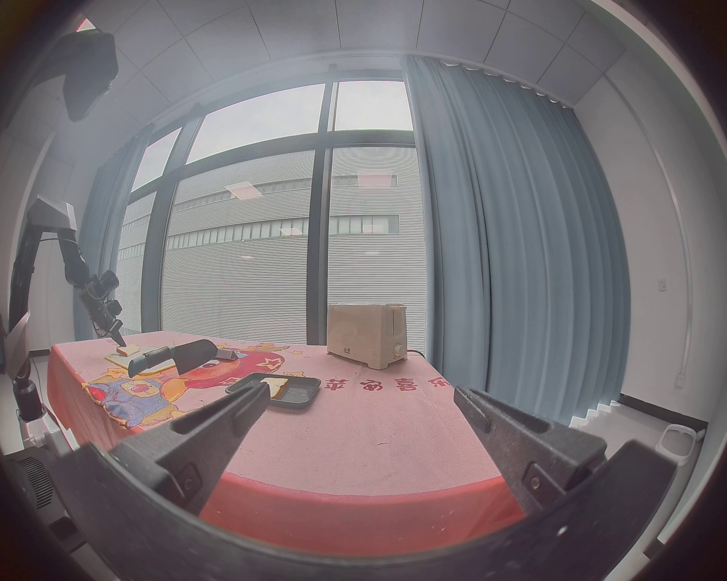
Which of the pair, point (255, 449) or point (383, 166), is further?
point (383, 166)

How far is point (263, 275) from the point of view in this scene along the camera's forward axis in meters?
1.175

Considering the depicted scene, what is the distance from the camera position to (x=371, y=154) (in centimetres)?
108.7

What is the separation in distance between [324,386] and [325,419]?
115 millimetres

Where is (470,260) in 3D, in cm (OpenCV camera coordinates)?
(44.1, -12.4, 74.9)

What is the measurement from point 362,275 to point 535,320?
950mm

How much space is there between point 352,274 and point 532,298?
95.7cm

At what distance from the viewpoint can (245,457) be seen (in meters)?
0.157

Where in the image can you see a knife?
(175, 356)

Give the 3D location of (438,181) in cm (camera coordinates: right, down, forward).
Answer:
(35.9, -52.1, 83.4)

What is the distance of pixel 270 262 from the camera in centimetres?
117.4

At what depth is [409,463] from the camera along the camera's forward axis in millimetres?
167

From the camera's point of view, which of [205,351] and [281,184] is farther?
[281,184]

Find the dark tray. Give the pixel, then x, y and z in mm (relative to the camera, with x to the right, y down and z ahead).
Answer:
(299,393), at (-117, 188, 330)

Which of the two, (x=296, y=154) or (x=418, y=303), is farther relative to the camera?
(x=296, y=154)

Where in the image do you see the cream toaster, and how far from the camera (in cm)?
(367,335), 49.4 cm

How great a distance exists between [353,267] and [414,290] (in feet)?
1.157

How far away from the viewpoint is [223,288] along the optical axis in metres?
1.190

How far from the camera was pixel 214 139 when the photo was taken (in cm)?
124.7

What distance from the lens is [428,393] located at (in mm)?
329
